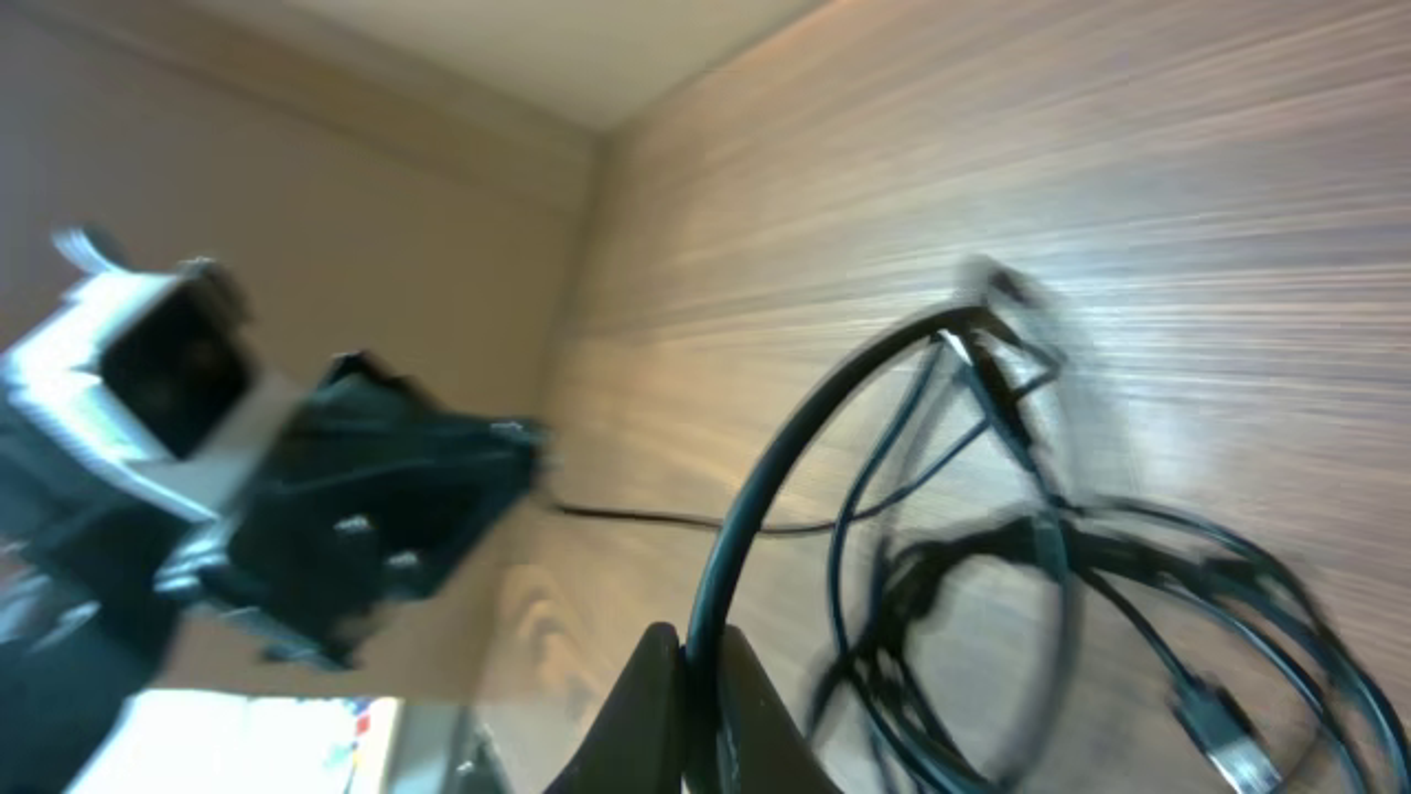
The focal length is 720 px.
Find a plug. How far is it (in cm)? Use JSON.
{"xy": [1213, 717], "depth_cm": 24.3}
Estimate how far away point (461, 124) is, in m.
0.876
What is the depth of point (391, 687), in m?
0.896
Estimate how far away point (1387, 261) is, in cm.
23.0
